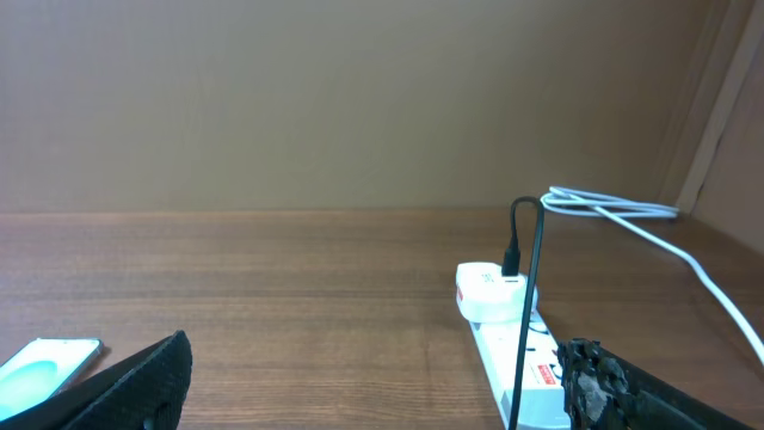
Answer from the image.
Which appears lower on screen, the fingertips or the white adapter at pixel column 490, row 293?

The fingertips are lower in the image.

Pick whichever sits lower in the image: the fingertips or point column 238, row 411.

Point column 238, row 411 is lower in the image.

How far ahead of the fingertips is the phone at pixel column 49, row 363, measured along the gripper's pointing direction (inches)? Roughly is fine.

Looks like 7 in.

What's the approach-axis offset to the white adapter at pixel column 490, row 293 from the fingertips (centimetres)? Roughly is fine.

21 cm.

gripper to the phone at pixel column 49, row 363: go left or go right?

Left for the phone at pixel column 49, row 363.

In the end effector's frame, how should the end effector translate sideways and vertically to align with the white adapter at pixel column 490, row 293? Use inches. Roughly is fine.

It's 4 in right and 5 in down in the gripper's frame.

